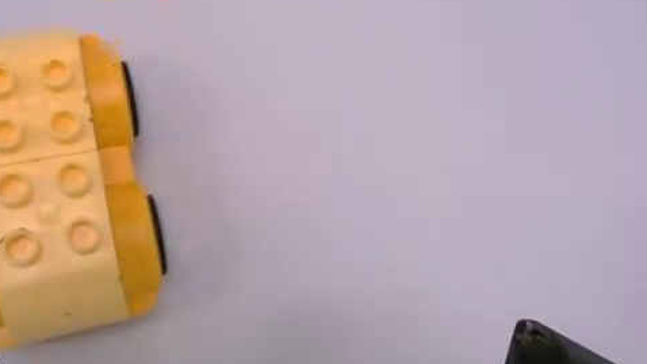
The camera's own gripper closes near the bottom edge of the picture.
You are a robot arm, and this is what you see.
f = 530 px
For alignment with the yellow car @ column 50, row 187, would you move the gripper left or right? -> left
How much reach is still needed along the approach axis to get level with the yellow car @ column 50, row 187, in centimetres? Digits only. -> 5.6
